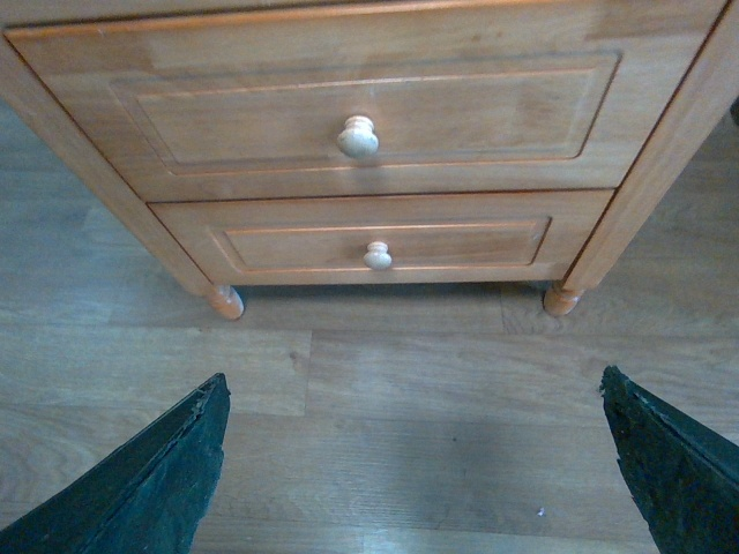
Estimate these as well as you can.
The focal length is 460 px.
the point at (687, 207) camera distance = 0.627 meters
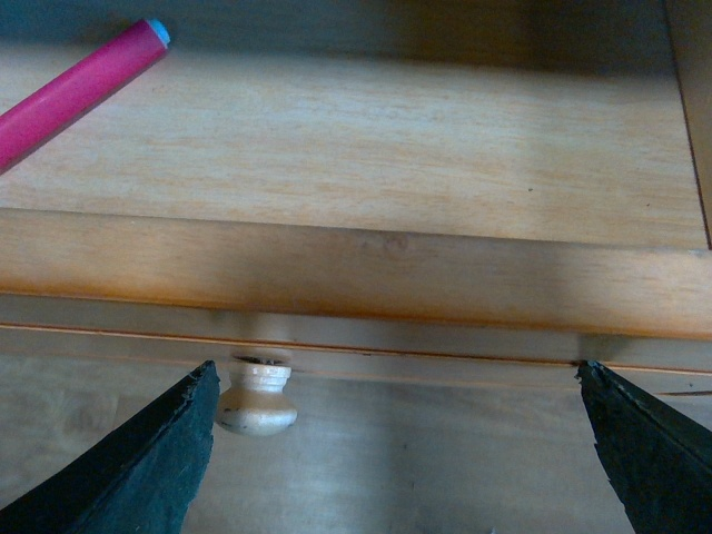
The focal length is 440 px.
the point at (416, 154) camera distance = 0.179 meters
